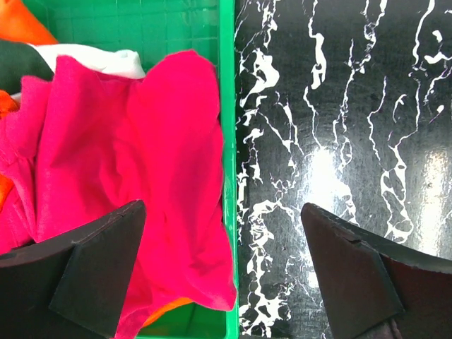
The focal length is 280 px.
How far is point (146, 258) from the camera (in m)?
0.21
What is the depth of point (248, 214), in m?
0.30
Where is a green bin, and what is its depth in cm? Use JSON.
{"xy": [156, 28], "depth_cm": 28.0}
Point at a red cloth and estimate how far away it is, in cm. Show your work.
Pixel: (94, 141)
Opposite edges: (5, 205), (221, 186)
Apparent size = √((221 − 5)² + (205 − 186)²) = 217 px
True size ≈ 14.5 cm
Distance = focal length × true size / apparent size = 280 × 14.5 / 217 = 18.7 cm
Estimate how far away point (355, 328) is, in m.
0.09
